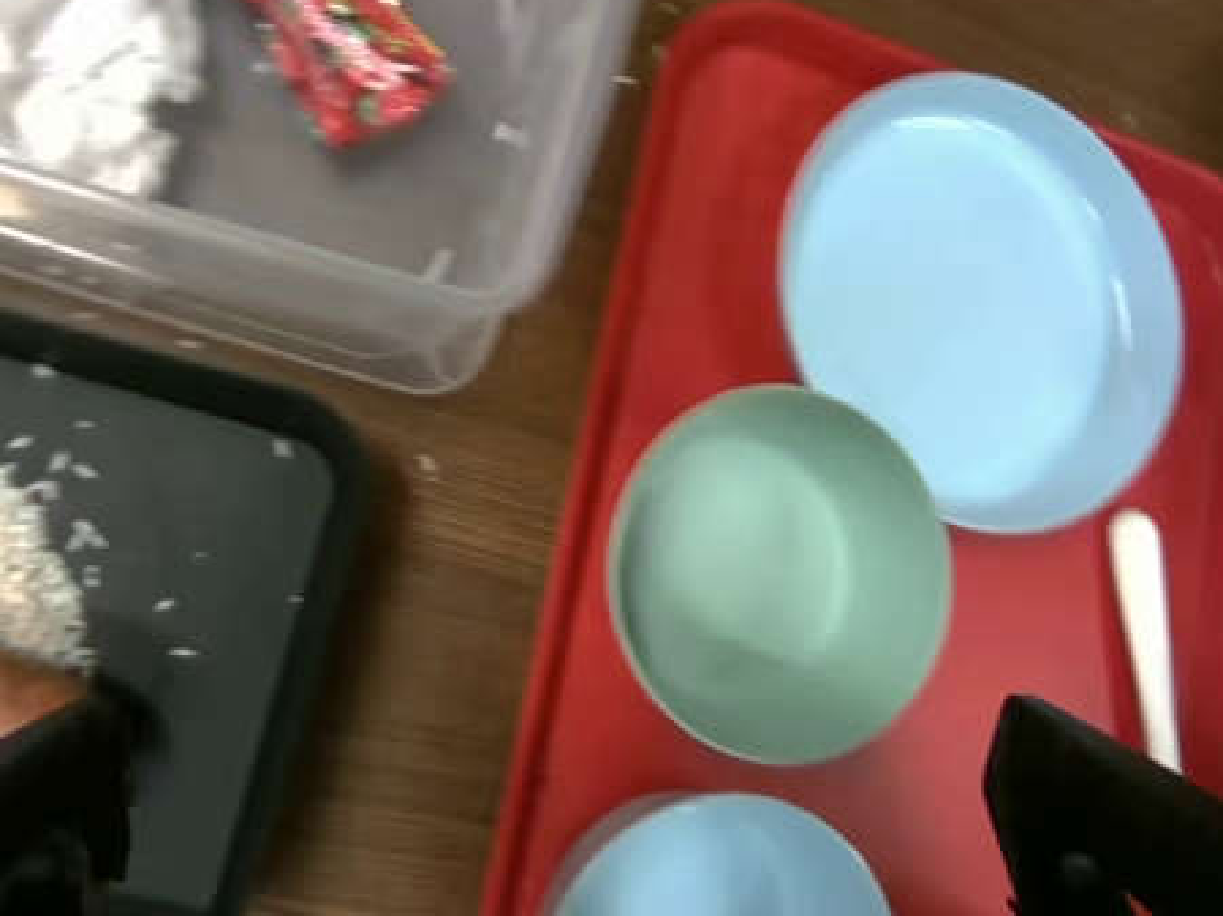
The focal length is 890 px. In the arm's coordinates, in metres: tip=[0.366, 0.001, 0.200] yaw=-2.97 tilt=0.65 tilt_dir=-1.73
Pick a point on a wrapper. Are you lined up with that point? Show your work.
Wrapper: at (335, 36)
Going straight down, the gripper lands at: (414, 618)
Offset right in the image ~ -0.036 m
Offset up in the image ~ 0.197 m
Image right, in the arm's axes = (cos(yaw), sin(yaw)) = (cos(-2.97), sin(-2.97)) = (-0.985, -0.171)
Image up, in the arm's axes = (-sin(yaw), cos(yaw)) = (0.171, -0.985)
Move = offset right * image right + offset up * image up = -0.036 * (-0.985, -0.171) + 0.197 * (0.171, -0.985) = (0.069, -0.188) m
Target = tip + move = (0.366, 0.001) + (0.069, -0.188) = (0.435, -0.187) m
Length of the move = sqrt(0.069**2 + (-0.188)**2) = 0.200 m
Lined up (within 0.02 m)? 0.200 >= 0.02, so no
